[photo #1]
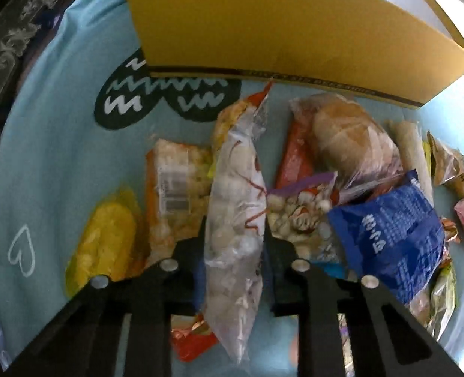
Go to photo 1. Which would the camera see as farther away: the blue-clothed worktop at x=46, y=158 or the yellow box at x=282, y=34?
The blue-clothed worktop

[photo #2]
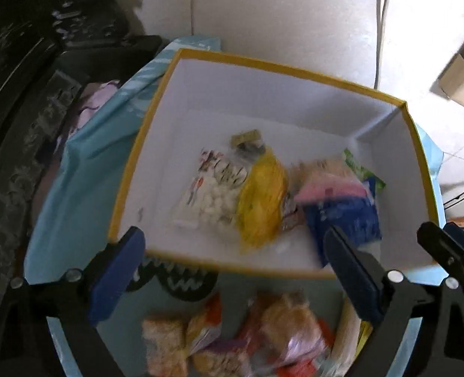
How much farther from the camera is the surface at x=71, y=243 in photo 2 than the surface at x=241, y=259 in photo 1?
16.0 cm

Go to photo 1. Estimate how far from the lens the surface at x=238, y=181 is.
10.1 cm

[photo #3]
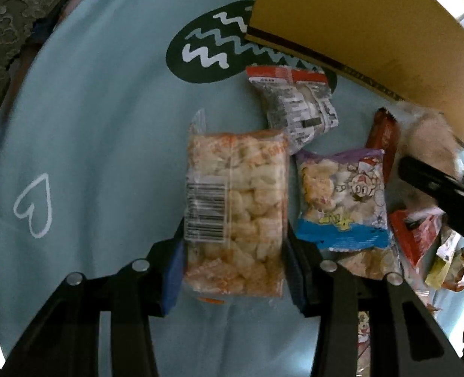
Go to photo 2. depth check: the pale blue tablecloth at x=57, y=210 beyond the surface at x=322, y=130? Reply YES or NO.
NO

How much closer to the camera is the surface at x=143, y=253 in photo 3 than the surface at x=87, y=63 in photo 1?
5.9 cm

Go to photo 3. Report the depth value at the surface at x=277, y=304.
15.1 cm

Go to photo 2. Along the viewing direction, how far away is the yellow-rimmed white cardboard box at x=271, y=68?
24.7 cm

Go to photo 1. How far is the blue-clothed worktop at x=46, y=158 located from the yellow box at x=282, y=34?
24.5 cm

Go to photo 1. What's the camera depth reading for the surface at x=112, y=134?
18.6 cm

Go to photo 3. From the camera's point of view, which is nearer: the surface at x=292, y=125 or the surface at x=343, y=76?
The surface at x=292, y=125

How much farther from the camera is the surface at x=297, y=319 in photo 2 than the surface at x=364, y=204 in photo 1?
7.6 cm

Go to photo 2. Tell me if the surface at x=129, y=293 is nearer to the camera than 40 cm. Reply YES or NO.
YES

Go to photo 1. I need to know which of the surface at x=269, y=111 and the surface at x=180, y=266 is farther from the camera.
The surface at x=269, y=111

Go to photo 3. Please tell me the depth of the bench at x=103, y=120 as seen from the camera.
15.0 cm

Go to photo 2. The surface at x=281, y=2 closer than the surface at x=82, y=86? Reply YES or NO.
YES

